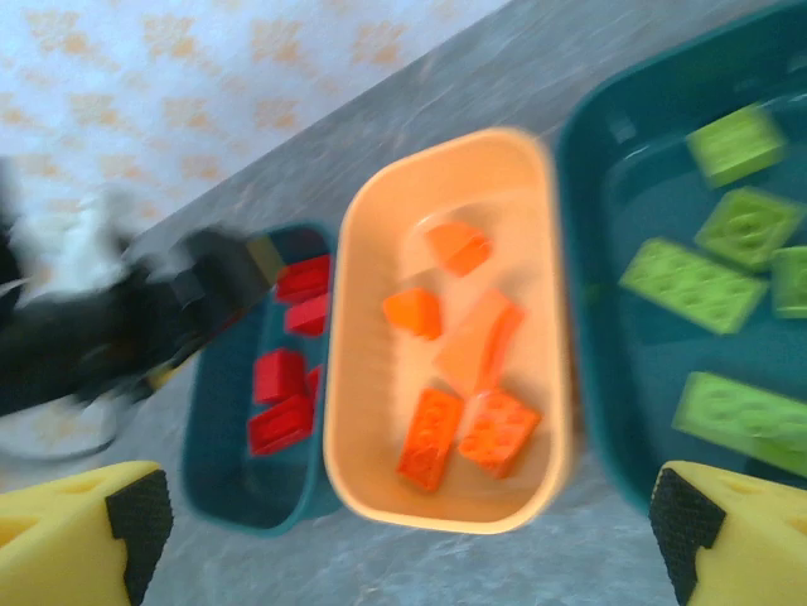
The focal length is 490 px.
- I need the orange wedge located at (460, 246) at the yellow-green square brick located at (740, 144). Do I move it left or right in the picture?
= right
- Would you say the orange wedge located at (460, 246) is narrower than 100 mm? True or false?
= True
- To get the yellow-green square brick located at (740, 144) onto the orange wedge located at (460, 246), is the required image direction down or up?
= down
